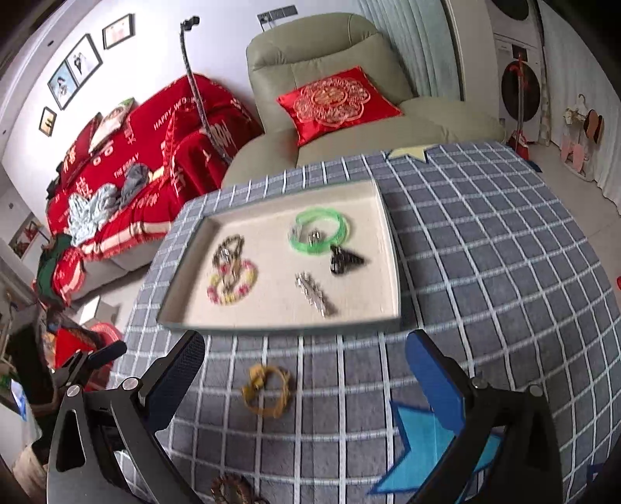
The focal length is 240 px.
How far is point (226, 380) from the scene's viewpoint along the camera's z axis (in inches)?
8.82

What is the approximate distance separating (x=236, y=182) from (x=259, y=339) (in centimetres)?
55.0

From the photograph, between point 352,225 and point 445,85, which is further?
point 445,85

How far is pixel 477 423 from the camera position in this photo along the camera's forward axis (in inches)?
1.77

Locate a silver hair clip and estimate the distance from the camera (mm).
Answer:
[314, 294], 247 mm

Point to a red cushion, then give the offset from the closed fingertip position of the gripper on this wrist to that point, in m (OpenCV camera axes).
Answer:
[337, 100], offset (0.125, -0.658, 0.615)

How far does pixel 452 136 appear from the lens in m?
0.536

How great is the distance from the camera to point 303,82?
34.88 inches

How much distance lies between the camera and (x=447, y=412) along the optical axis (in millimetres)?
61

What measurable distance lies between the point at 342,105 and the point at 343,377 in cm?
88.5

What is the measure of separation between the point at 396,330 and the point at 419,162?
0.306 meters

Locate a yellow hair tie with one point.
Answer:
[268, 389]

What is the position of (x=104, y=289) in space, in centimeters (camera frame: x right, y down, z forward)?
(-171.9, 21.4, 152.5)

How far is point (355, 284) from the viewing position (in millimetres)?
248

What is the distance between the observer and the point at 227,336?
255 millimetres

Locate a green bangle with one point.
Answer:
[320,232]

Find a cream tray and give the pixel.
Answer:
(388, 247)

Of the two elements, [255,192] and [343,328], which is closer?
[343,328]

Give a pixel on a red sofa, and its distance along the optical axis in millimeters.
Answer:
[128,155], 1228 millimeters

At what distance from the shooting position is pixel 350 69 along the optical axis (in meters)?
0.801

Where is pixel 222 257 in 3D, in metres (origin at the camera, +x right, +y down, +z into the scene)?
(-0.120, -0.011, 0.337)

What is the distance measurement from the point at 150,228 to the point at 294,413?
1144mm

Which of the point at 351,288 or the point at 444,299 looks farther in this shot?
the point at 351,288
